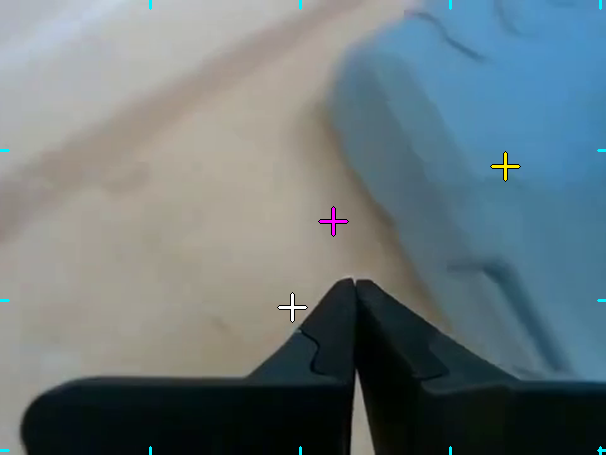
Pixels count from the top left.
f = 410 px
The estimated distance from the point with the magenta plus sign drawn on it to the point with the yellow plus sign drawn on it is 6 cm.
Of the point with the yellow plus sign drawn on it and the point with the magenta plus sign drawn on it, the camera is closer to the point with the yellow plus sign drawn on it.
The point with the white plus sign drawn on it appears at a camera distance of 15 cm.
